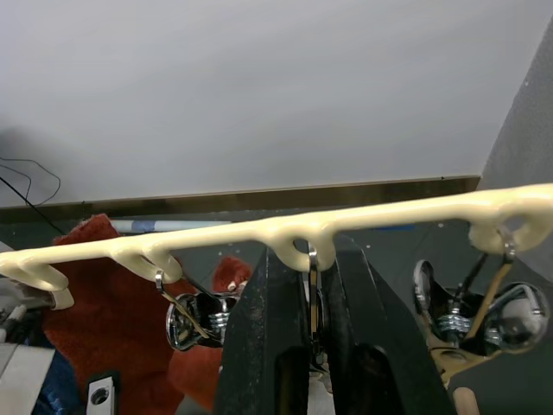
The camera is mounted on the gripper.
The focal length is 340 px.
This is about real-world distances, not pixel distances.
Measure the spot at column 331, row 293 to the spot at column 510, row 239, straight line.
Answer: 3.8cm
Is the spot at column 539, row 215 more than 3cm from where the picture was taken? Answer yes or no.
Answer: Yes
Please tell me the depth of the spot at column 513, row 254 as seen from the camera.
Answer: 7.1cm
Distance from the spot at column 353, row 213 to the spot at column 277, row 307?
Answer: 2.3cm
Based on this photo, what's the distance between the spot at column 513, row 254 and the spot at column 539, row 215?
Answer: 1.1cm
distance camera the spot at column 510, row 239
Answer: 6.8cm
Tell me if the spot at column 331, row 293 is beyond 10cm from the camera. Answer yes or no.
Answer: No
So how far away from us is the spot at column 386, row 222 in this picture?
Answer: 6.4cm
